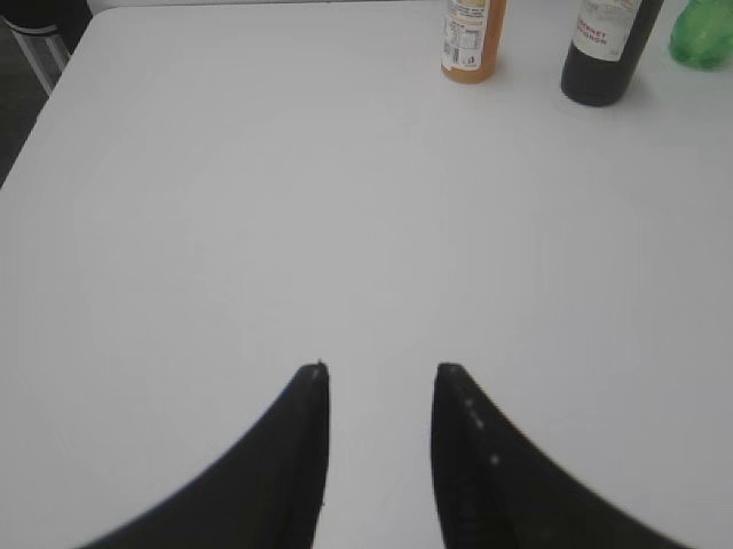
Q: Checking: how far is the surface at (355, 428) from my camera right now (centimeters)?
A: Roughly 33.2 centimeters.
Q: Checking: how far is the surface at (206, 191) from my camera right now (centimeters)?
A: Roughly 45.1 centimeters.
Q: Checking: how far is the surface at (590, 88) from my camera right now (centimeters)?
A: Roughly 49.6 centimeters.
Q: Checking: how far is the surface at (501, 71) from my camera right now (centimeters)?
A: Roughly 55.5 centimeters.
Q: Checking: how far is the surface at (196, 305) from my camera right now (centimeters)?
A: Roughly 38.4 centimeters.
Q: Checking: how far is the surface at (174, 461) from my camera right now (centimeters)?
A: Roughly 32.0 centimeters.
